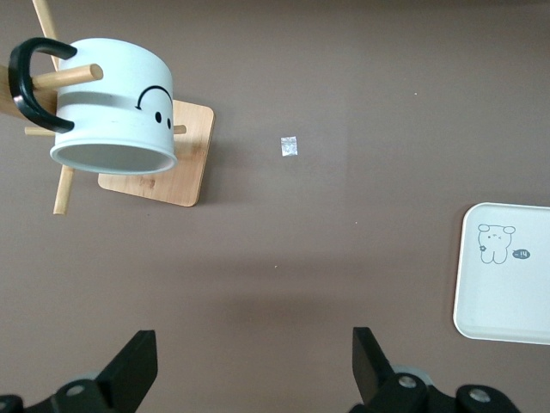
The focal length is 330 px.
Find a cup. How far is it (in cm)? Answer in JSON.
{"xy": [112, 124], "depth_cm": 24.0}
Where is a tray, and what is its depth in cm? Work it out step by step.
Location: (503, 284)
Edges: (500, 340), (510, 205)
Apparent span = sqrt((510 - 500)**2 + (340 - 205)**2) = 135 px
Real span ~ 21.8 cm
Depth = focal length * real span / apparent span = 330 * 21.8 / 135 = 53.3 cm
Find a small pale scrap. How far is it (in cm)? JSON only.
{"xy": [289, 146], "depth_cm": 53.0}
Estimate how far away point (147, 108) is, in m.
0.257
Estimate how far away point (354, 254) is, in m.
0.536
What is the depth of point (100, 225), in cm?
54.0
